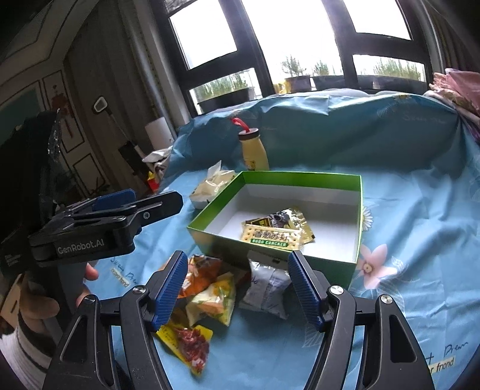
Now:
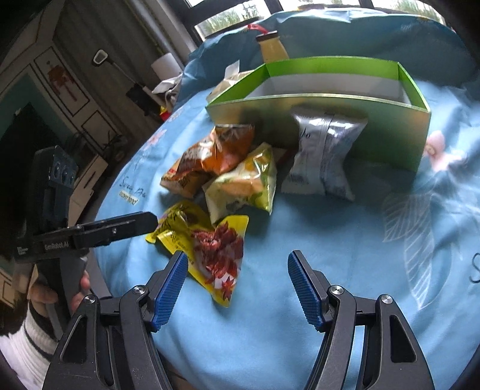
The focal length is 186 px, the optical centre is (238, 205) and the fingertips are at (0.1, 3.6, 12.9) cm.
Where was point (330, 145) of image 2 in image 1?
[269, 291]
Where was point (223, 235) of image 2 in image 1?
[197, 337]
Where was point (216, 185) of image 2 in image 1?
[193, 304]
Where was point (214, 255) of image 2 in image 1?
[191, 346]
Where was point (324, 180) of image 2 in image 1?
[264, 310]
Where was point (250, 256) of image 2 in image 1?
[215, 349]
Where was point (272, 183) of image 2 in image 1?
[231, 304]
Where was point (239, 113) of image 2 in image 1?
[212, 239]
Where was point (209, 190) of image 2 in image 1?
[188, 305]
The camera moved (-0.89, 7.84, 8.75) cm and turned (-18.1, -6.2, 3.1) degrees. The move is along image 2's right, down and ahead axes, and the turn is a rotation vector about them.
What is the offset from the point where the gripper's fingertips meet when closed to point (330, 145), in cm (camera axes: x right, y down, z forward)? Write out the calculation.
Same point in image 1: (269, 291)
Lens distortion: too large to triangulate
Depth ≈ 12.6 cm
Right of the camera ≈ 7.2 cm
Down from the camera ≈ -4.6 cm
Offset = (right, down, depth) − fingertips = (7.2, -4.6, 12.6) − (0.1, 3.6, 12.9) = (7.1, -8.2, -0.3) cm
Would the fingertips close on that exact spot? no
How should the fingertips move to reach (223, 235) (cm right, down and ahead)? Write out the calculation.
Same point in image 1: (197, 337)
Lens distortion: too large to triangulate
Depth ≈ 15.0 cm
Right of the camera = (x − centre x) × depth / focal length = (223 − 238) × 15.0 / 186 = -1.2 cm
Down from the camera = (y − centre y) × depth / focal length = (235 − 205) × 15.0 / 186 = 2.4 cm
Offset = (right, down, depth) − fingertips = (-1.2, 2.4, 15.0) − (0.1, 3.6, 12.9) = (-1.3, -1.2, 2.1) cm
Would the fingertips close on that exact spot? no
